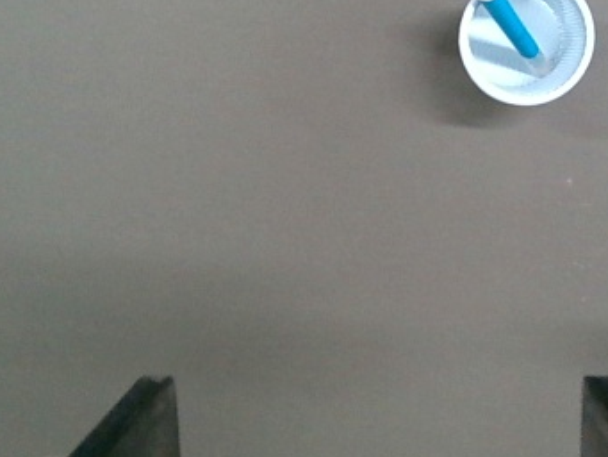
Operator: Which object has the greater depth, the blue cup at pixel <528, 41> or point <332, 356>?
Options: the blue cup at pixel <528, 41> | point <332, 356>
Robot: point <332, 356>
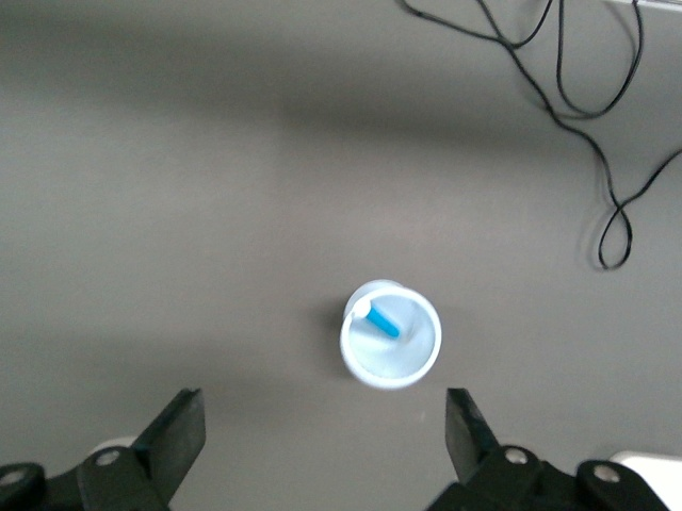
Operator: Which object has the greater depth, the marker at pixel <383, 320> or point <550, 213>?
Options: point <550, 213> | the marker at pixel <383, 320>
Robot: point <550, 213>
